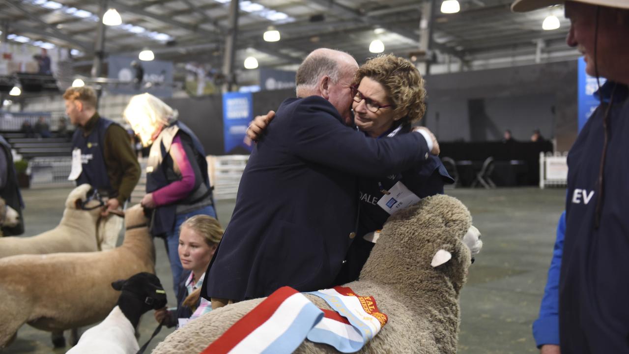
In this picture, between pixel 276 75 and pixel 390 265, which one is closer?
pixel 390 265

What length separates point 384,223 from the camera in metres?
2.10

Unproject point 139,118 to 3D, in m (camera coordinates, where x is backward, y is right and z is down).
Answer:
(-3.81, -1.17, -0.39)

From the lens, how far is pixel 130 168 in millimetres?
4641

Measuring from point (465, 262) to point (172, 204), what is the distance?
233 centimetres

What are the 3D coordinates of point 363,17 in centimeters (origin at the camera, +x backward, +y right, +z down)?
(-2261, 195, -630)

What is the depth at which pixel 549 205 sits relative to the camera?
12.5m

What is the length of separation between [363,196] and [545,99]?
24538 millimetres

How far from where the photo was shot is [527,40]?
26.2m

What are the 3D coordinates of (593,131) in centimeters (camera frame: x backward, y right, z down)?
(-120, 59, -10)

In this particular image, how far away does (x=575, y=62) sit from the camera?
51.3ft

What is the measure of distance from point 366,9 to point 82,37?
1386cm

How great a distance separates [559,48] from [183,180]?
25922mm

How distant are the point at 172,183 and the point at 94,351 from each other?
1.28m

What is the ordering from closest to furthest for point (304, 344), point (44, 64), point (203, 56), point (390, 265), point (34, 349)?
point (304, 344)
point (390, 265)
point (34, 349)
point (44, 64)
point (203, 56)

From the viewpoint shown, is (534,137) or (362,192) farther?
(534,137)

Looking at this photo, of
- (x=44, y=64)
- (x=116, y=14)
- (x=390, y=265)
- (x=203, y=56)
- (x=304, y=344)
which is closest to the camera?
(x=304, y=344)

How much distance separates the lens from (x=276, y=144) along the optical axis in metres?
1.88

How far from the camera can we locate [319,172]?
1.86 m

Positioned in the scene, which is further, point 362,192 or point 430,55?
point 430,55

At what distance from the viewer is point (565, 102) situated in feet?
53.2

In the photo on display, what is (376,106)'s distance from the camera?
1927mm

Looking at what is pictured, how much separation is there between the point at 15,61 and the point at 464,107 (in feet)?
60.6
